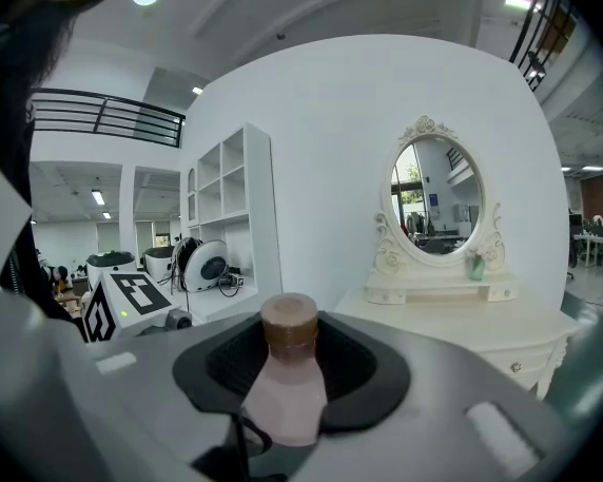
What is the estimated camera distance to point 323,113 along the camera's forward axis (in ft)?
2.742

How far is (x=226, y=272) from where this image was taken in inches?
39.79

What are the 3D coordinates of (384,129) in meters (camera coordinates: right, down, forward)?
(0.439, -0.575, 0.673)

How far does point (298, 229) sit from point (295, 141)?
23.76 inches

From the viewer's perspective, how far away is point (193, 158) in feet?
6.264

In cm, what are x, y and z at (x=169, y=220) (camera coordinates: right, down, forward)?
(-340.7, -48.8, 333.8)

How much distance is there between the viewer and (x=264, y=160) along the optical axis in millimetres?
1034

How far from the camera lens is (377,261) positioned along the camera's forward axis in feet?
2.477

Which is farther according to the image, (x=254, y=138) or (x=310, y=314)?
(x=254, y=138)

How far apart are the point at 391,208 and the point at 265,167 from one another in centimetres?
85.8

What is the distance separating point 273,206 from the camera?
111.9cm

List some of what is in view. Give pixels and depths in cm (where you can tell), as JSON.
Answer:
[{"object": "oval mirror", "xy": [438, 201]}, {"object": "brown cap", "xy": [290, 316], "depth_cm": 9.0}]

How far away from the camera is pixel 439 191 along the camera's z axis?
0.603m

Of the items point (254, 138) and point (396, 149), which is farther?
point (254, 138)

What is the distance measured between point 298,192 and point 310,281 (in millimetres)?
586

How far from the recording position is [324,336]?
91 mm

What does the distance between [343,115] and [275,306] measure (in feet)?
3.493

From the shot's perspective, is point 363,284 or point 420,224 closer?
point 420,224
